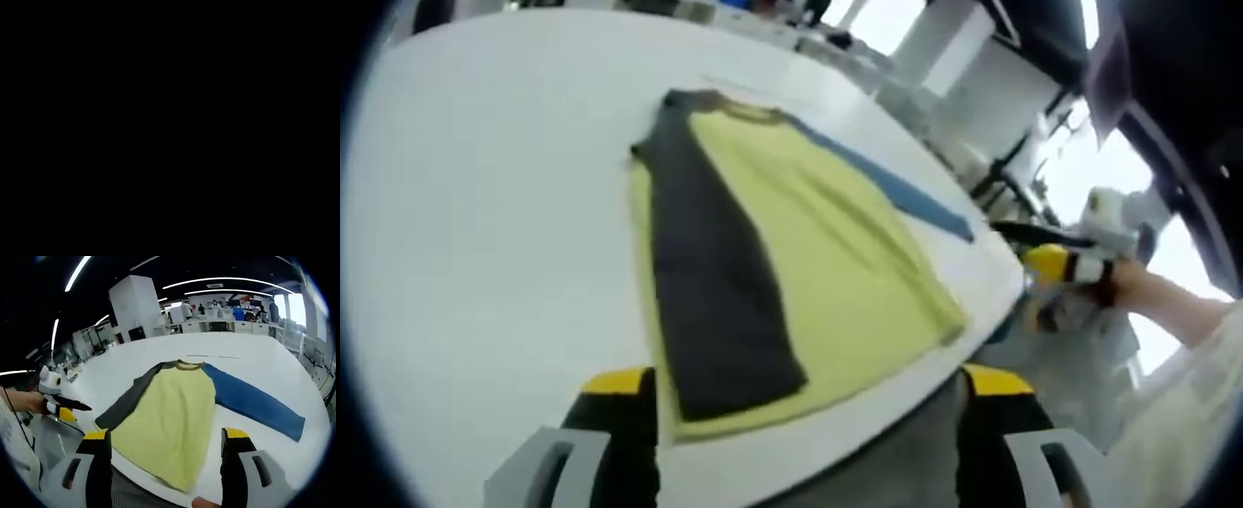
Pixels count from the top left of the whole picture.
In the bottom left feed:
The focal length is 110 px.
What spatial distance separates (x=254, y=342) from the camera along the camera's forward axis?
0.565 metres

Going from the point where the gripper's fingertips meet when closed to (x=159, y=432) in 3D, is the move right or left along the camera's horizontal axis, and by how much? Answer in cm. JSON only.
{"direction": "left", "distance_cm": 2.7}

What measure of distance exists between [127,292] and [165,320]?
57.93 inches

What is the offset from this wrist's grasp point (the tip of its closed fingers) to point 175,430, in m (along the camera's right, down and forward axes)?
(0.011, 0.055, 0.112)

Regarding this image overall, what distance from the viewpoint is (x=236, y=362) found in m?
0.414

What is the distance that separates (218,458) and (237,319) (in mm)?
2530

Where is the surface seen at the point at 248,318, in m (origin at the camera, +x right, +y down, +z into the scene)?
(1.673, -1.278, 1.486)

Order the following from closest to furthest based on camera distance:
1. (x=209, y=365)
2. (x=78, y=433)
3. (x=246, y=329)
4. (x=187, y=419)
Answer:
(x=187, y=419) < (x=78, y=433) < (x=209, y=365) < (x=246, y=329)

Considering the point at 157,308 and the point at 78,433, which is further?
the point at 157,308

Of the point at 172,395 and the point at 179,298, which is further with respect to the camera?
the point at 179,298

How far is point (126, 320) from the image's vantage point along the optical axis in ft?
9.108

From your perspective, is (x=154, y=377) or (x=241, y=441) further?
(x=154, y=377)

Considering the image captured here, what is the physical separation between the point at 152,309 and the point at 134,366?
295.8 centimetres

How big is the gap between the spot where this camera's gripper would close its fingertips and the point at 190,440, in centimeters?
10.5

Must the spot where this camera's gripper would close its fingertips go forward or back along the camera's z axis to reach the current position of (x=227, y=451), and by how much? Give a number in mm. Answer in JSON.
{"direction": "back", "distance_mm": 65}

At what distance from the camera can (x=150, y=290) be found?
2.528 m

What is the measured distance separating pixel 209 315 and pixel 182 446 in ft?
8.029

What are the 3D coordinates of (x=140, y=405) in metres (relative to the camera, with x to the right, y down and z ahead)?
(-0.080, 0.074, 0.338)

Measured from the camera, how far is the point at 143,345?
1.020 metres

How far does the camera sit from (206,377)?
0.371m

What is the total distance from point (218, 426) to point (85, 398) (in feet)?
1.948

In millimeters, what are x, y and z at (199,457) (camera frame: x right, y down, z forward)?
(63, 142, 167)

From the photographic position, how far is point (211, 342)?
2.263 feet

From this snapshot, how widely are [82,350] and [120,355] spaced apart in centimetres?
627.2

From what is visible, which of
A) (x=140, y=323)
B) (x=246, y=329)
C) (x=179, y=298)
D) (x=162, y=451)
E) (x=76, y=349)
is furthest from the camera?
(x=179, y=298)

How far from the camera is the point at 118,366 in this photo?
2.346 ft

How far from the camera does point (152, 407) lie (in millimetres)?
321
